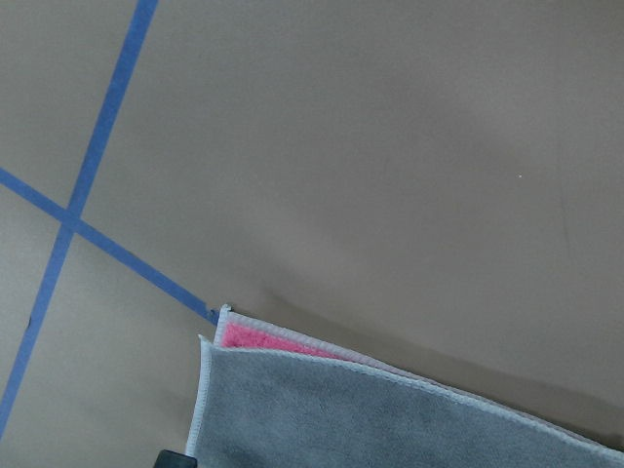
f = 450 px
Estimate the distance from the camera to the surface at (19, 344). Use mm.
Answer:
Depth: 328 mm.
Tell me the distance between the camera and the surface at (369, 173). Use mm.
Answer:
About 229 mm from the camera.
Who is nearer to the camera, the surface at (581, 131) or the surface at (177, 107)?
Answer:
Going with the surface at (581, 131).
